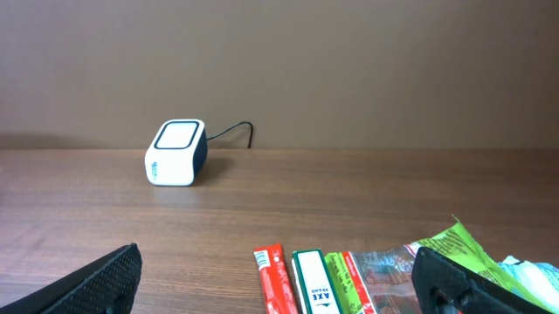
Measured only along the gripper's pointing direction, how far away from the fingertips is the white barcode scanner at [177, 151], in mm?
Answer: Looks like 381 millimetres.
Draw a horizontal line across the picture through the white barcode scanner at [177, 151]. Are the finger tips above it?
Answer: No.
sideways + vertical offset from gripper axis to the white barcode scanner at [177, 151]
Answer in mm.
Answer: Move 176 millimetres to the left and 126 millimetres down.
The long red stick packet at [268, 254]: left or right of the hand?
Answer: Looks like left.
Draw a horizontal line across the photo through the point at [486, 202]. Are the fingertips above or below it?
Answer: In the photo, the fingertips are below the point at [486, 202].
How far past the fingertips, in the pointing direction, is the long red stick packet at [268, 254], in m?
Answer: That'd be 0.189 metres.
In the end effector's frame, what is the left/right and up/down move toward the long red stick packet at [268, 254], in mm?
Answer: To line the gripper up with the long red stick packet at [268, 254] in its own frame, it should move 11 millimetres to the left and 177 millimetres down.
